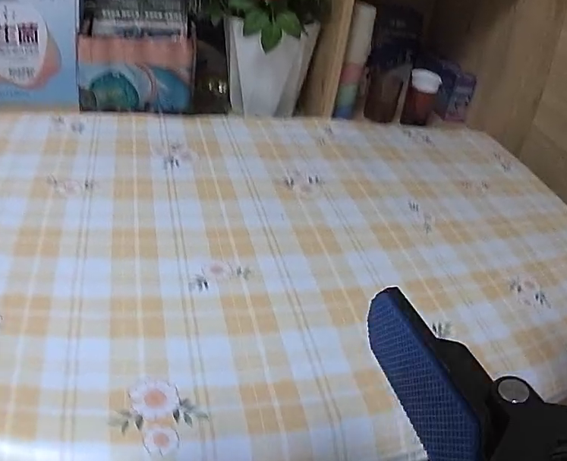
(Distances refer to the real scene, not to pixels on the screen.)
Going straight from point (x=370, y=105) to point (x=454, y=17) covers 0.373 m.
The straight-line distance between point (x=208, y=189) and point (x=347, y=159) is 0.254 m.
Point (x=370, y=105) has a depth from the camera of 0.948 m.
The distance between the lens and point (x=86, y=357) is 0.364 m.
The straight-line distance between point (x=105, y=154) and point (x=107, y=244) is 0.195 m.
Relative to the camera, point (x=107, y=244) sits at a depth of 0.477 m.
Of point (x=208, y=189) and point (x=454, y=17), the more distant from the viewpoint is point (x=454, y=17).
